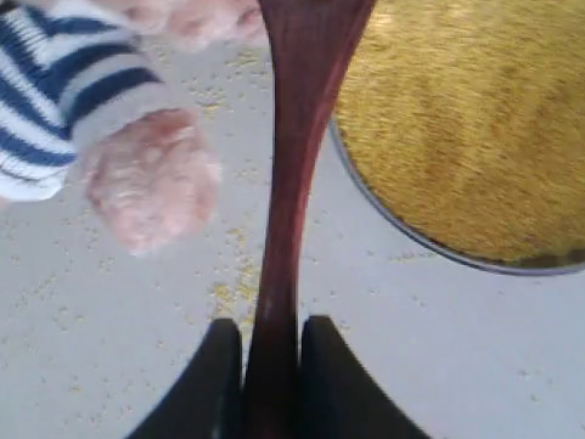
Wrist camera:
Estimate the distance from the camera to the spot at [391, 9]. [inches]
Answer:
Looks like 9.6 in.
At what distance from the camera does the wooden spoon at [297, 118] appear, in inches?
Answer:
The camera is 4.2 in from the wooden spoon at [297, 118].
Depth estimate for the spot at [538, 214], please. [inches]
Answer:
Looks like 9.2 in.
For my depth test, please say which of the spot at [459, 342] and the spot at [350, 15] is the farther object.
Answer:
The farther one is the spot at [459, 342].
